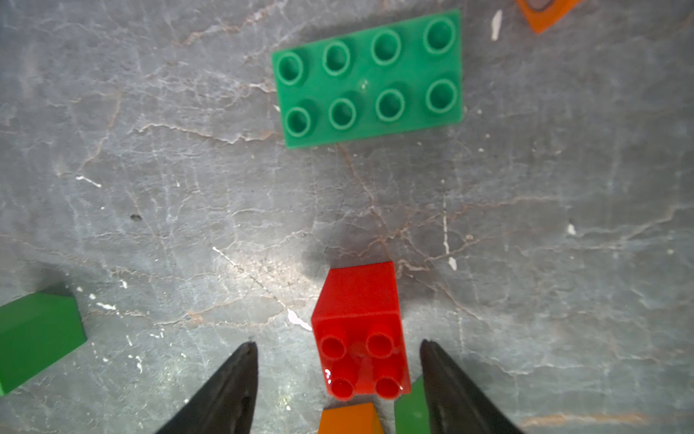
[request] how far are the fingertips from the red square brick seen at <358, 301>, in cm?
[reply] Close to 2.1 centimetres.
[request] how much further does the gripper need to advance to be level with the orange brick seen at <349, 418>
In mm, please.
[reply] 11 millimetres in the pointing direction.
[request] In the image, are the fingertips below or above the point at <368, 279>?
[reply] In the image, the fingertips are below the point at <368, 279>.
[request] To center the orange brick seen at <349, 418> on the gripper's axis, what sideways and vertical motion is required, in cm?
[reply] Aligning the claw with the orange brick seen at <349, 418> in the end effector's frame takes 0.5 centimetres to the right and 6.5 centimetres down.
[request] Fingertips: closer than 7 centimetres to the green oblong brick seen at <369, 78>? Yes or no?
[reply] No.
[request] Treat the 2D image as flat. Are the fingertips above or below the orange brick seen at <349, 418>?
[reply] In the 2D image, the fingertips are above the orange brick seen at <349, 418>.
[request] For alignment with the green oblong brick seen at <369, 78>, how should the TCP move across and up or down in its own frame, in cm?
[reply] Shift 0.9 centimetres to the right and 9.0 centimetres up.
